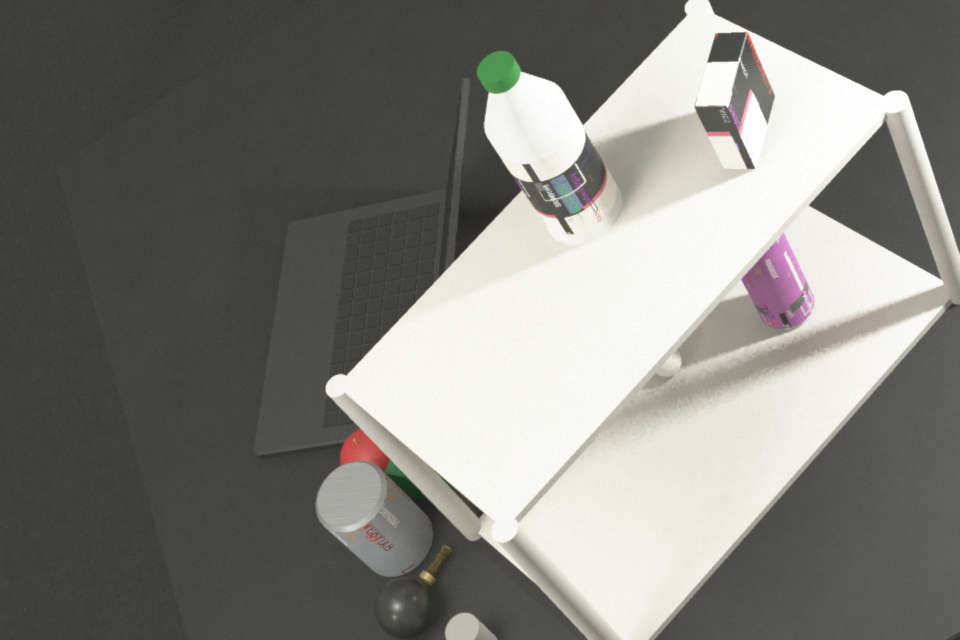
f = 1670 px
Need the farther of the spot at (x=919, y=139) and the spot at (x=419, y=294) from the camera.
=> the spot at (x=419, y=294)
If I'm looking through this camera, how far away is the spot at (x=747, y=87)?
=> 4.3 feet
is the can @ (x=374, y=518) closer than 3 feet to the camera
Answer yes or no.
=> no
